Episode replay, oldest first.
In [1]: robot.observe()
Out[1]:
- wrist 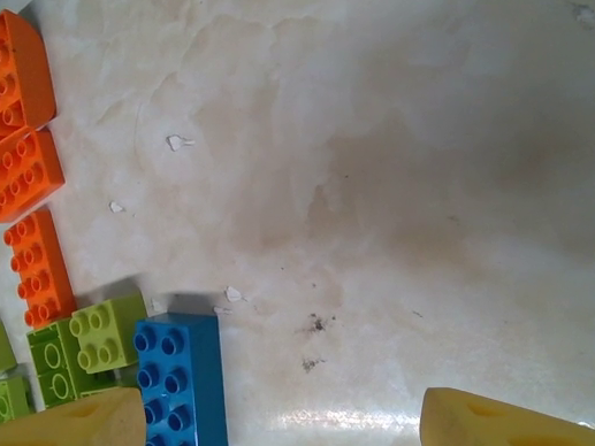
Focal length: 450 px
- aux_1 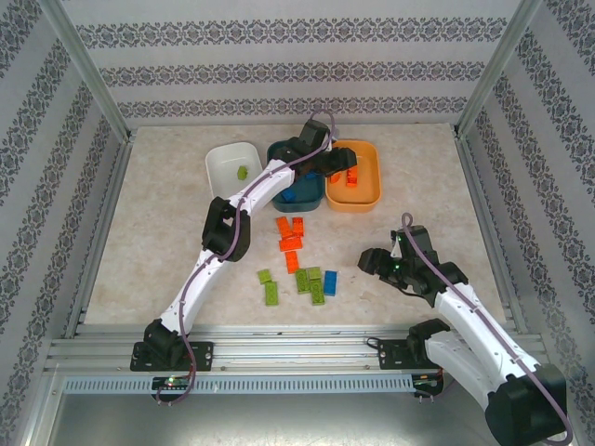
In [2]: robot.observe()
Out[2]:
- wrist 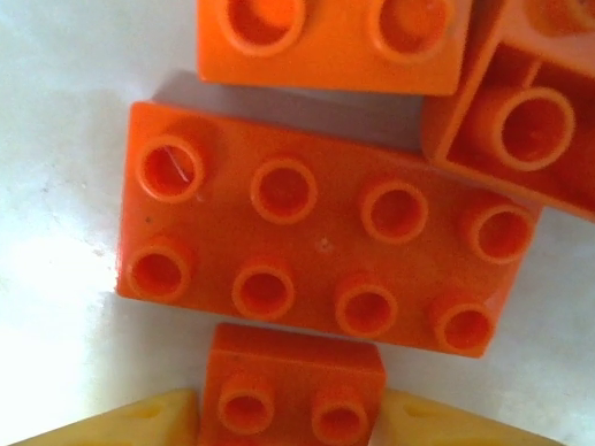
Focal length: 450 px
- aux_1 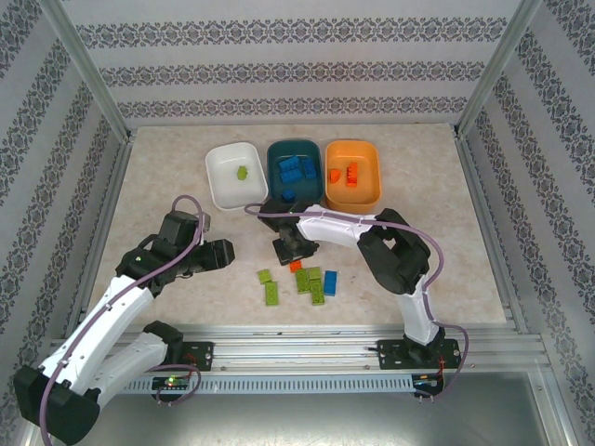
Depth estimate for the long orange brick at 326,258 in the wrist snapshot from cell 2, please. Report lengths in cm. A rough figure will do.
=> 7 centimeters
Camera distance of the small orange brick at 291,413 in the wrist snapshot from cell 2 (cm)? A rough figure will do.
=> 8 centimeters
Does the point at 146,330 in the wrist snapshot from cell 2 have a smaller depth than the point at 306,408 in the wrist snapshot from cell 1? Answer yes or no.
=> yes
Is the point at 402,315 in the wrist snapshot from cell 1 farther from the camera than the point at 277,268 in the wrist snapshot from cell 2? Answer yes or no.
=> yes
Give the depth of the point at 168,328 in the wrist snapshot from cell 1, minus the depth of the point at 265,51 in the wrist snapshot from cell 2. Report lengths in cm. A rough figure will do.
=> 14 centimeters
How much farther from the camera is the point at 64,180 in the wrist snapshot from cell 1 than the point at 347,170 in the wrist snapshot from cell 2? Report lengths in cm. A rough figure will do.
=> 18 centimeters
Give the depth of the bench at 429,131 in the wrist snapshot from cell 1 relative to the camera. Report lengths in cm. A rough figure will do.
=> 15 centimeters
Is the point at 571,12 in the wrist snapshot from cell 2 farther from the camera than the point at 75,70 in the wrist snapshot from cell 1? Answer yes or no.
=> no
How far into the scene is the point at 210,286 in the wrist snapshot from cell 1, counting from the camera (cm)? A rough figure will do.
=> 20 centimeters
